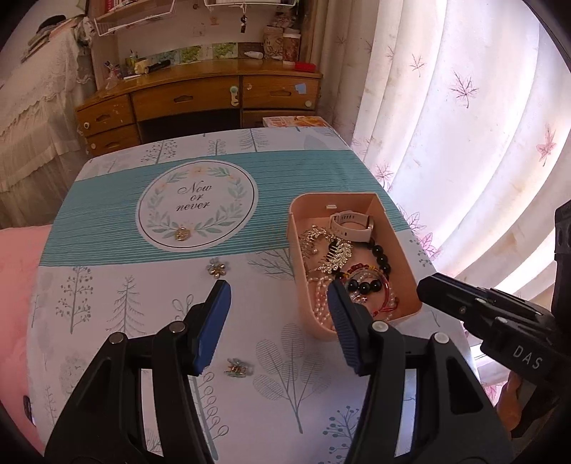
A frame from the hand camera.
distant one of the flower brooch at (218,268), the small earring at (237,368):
The flower brooch.
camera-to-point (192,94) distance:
73 centimetres.
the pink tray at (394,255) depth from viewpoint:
24 centimetres.
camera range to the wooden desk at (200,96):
75 centimetres.
